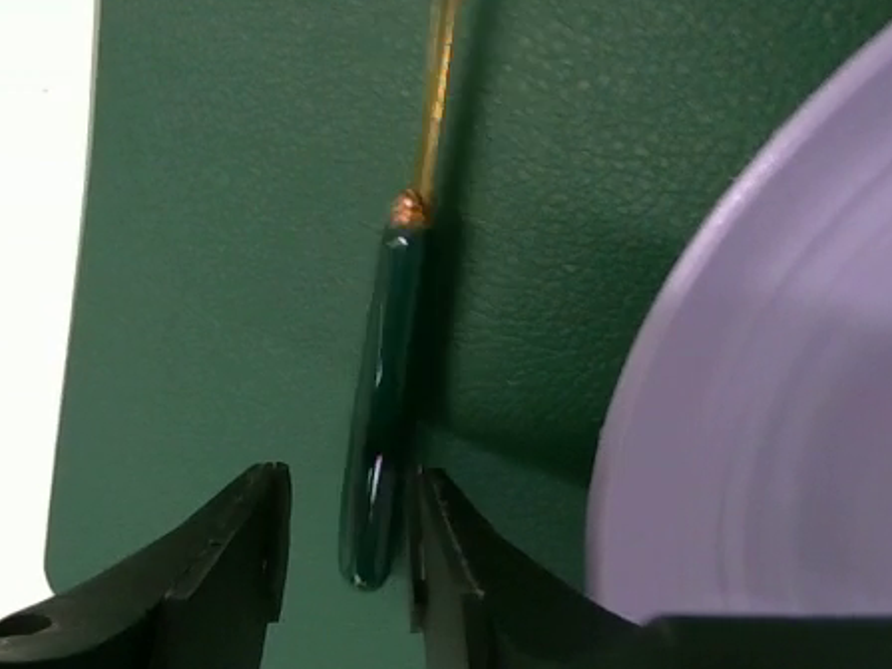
Input: does the gripper need to shift left to line up with the lilac plate at column 797, row 351
Answer yes or no.
Output: No.
Input: How far do I shift left or right to line up with the dark green placemat at column 222, row 210? Answer in inches. Just the number. Count left as positive.
Output: +1.1
Input: How far ahead of your fingertips is the dark green handle at column 379, row 411, counting only the way the gripper faces? Answer in inches. Just the number.
Output: 0.6
